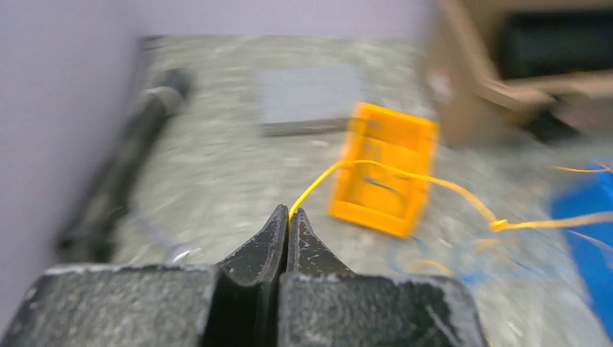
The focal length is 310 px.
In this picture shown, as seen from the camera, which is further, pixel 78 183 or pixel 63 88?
pixel 78 183

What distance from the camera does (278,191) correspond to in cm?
50.8

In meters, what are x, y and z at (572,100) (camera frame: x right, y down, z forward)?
(0.352, -0.099, 0.406)

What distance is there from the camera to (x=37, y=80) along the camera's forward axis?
39.3 centimetres

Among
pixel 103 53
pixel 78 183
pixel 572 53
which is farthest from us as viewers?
pixel 572 53

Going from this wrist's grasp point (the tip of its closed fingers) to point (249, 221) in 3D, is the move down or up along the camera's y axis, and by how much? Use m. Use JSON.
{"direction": "down", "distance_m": 0.054}

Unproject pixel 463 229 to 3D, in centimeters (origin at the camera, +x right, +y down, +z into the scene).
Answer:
(24.8, 8.5, 49.0)

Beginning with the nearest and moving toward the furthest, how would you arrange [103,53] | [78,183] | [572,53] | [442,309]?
[442,309]
[78,183]
[103,53]
[572,53]

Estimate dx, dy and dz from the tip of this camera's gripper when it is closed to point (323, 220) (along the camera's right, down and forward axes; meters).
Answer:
(0.034, 0.052, 0.340)

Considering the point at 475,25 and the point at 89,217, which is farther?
the point at 475,25

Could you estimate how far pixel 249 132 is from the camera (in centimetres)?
55.6

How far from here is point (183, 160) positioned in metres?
0.528

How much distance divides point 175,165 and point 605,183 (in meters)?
0.627

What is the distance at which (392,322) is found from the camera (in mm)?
31

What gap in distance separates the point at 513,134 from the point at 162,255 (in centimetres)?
60.0

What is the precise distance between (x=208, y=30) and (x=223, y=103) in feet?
0.641

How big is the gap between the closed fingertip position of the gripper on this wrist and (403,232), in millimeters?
339

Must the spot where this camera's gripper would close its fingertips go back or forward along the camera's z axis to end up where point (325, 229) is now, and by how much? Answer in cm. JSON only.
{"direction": "forward", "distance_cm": 33.3}

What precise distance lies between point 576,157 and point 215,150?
0.641 meters

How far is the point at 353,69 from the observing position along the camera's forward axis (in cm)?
56.4

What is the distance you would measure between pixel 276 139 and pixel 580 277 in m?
0.519

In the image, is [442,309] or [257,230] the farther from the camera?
[257,230]

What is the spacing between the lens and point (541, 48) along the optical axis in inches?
22.47

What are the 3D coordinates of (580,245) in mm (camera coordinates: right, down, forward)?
(407, 104, 458)

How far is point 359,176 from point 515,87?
246 millimetres

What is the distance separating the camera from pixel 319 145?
1.797 ft

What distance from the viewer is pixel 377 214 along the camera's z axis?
1.473 feet
